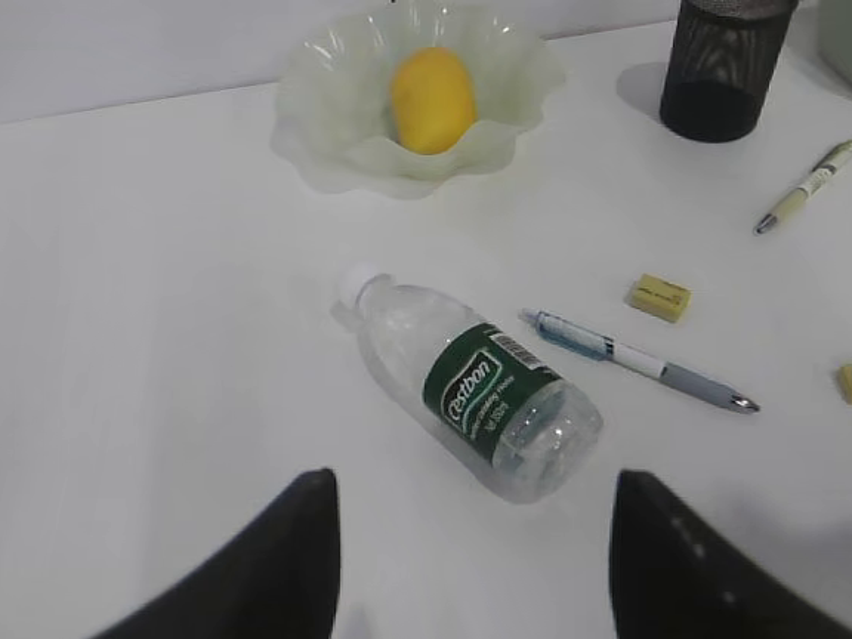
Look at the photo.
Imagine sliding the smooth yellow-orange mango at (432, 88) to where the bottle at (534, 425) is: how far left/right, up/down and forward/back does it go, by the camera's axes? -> 2.2 inches right, 8.8 inches down, 7.3 inches back
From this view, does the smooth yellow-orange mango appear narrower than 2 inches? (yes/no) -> No
